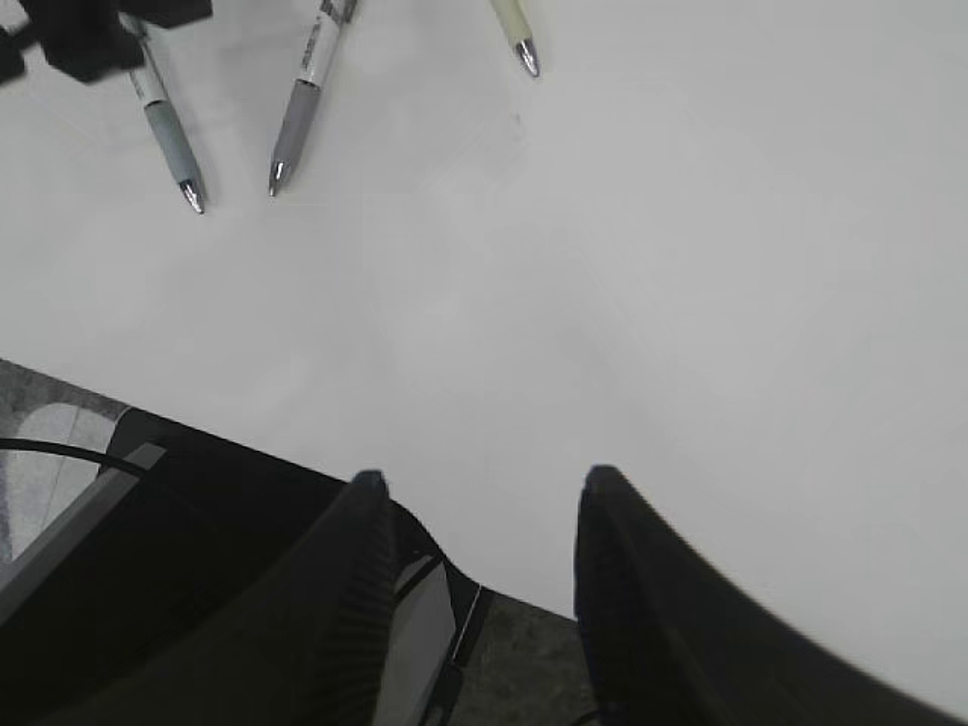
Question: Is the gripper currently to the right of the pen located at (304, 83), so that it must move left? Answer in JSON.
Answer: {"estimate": true}

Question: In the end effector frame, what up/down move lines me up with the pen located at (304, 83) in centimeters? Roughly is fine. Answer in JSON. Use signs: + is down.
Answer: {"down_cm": -4}

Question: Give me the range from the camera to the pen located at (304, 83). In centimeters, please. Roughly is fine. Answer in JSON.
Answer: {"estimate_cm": 35}

